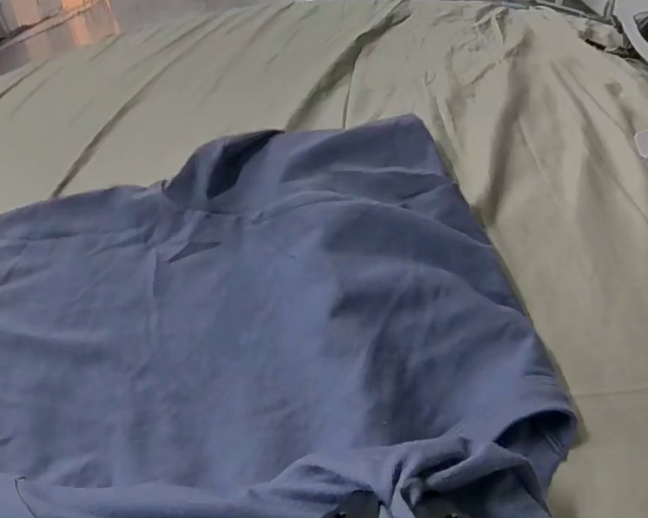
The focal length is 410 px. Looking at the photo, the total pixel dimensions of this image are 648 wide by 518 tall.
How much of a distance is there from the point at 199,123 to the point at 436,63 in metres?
0.255

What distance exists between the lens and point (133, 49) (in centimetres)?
59.8

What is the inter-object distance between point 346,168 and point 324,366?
5.21 inches

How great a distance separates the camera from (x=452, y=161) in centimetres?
28.4

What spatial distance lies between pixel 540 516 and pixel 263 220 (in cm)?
20.6

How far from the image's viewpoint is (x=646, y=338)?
17.2 centimetres

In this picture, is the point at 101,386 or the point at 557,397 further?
the point at 101,386

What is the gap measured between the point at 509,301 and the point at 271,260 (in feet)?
0.415

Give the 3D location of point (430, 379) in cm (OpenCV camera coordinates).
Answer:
(4.5, 5.1, 16.5)

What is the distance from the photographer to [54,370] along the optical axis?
7.82 inches

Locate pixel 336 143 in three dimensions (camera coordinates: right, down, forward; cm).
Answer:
(0.6, -7.7, 26.9)

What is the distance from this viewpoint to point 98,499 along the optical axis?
0.130 m

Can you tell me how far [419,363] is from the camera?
16.9 centimetres

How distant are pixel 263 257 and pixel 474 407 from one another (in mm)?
135

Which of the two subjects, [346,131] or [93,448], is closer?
[93,448]

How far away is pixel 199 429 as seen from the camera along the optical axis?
6.63 inches

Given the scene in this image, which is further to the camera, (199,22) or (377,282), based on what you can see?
(199,22)

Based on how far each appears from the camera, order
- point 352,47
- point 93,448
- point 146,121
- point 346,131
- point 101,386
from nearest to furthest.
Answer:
point 93,448 < point 101,386 < point 346,131 < point 146,121 < point 352,47

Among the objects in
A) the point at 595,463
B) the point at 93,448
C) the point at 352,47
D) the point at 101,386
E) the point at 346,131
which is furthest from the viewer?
the point at 352,47

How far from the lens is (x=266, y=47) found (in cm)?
48.7

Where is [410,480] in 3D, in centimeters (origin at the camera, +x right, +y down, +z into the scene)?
(2.2, 6.0, 9.9)

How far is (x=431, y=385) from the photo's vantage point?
16.3cm

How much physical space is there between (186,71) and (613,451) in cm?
55.0
